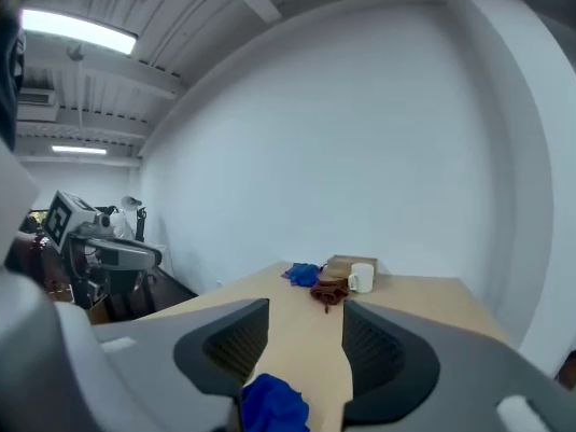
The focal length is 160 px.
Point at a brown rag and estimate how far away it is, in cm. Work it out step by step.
Pixel: (332, 292)
Endpoints: (318, 301), (343, 279)
Apparent span = √((343 − 318)² + (301 − 279)²) = 33 px
Actual span ≈ 11.4 cm
Depth = focal length × actual span ÷ apparent span = 160 × 11.4 ÷ 33 = 55.3 cm
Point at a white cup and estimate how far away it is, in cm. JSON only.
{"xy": [361, 278], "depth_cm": 57.7}
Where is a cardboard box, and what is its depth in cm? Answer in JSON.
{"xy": [339, 265], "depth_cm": 73.8}
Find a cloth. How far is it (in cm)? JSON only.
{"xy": [304, 275], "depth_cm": 69.4}
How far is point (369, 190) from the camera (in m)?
0.75
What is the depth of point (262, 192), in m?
1.07
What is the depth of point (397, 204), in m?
0.69
